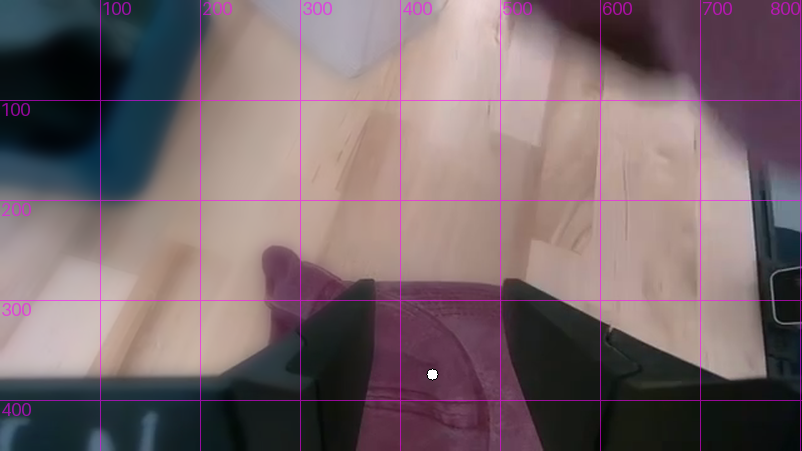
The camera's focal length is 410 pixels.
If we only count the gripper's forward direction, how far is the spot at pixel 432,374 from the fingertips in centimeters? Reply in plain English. 8.6 cm from the fingertips.
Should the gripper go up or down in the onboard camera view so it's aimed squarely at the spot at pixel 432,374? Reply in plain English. Down, as the camera sees it.
